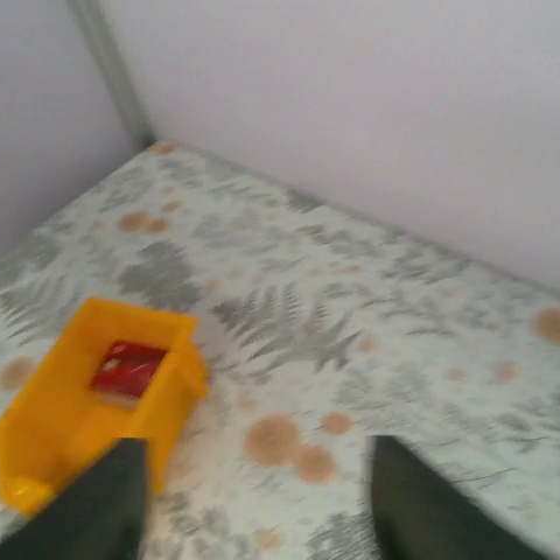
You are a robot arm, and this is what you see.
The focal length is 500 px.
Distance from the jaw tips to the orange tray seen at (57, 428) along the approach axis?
approx. 27 centimeters

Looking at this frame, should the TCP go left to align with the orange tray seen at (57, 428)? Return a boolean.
true

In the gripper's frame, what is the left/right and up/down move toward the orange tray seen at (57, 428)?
18 centimeters left, then 23 centimeters down

